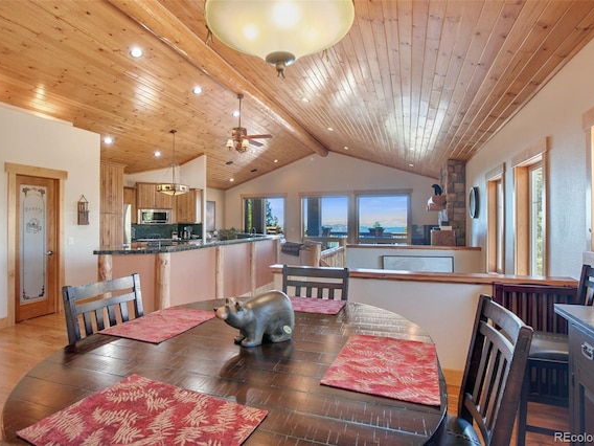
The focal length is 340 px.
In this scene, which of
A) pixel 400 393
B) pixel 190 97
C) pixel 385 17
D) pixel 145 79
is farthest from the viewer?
pixel 190 97

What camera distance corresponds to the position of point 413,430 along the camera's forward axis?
2.76ft

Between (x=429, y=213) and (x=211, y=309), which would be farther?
(x=429, y=213)

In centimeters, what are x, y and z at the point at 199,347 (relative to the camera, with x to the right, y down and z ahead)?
(-41, 51, 138)

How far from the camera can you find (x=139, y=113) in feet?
18.0

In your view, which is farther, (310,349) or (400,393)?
(310,349)

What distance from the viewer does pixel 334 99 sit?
4563 millimetres

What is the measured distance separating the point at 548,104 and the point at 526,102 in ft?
1.64

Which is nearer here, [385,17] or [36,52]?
[385,17]

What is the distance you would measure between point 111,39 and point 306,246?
13.9 ft

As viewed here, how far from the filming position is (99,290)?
1.72 metres

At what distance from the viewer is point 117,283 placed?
1823 millimetres

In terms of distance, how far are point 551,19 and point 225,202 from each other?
10.2 meters

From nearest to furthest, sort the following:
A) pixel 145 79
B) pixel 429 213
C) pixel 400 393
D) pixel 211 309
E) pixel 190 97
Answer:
1. pixel 400 393
2. pixel 211 309
3. pixel 145 79
4. pixel 190 97
5. pixel 429 213

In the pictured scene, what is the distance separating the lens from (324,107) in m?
5.17

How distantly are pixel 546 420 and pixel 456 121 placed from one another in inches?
124

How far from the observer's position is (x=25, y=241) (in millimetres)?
4401

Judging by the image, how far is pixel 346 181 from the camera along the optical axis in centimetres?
1001

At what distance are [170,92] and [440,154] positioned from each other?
15.4 feet

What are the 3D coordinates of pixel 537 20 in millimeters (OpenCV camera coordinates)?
(1408, -1189, 2014)

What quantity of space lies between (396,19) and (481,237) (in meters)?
3.91

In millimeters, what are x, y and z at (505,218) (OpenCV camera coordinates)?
(2475, -56, 4063)

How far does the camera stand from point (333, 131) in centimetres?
704
